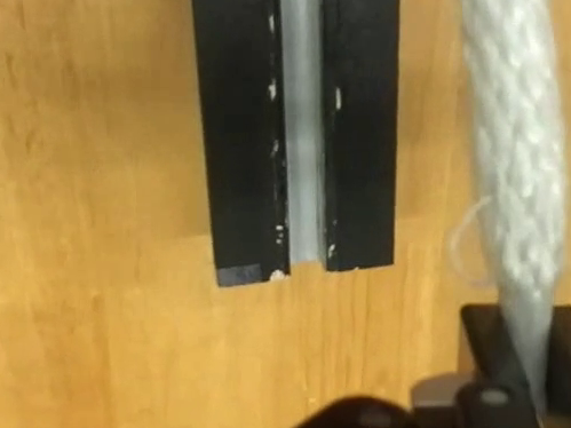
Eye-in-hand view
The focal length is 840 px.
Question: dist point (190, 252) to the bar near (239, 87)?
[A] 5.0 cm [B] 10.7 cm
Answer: [B] 10.7 cm

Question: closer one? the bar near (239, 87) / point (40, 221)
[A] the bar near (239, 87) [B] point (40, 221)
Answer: [A] the bar near (239, 87)

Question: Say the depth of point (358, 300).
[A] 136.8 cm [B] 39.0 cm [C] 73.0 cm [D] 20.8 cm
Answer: [B] 39.0 cm

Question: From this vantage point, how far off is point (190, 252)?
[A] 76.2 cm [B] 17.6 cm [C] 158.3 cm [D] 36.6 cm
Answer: [D] 36.6 cm

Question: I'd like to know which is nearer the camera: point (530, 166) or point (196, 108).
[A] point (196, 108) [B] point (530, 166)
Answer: [B] point (530, 166)

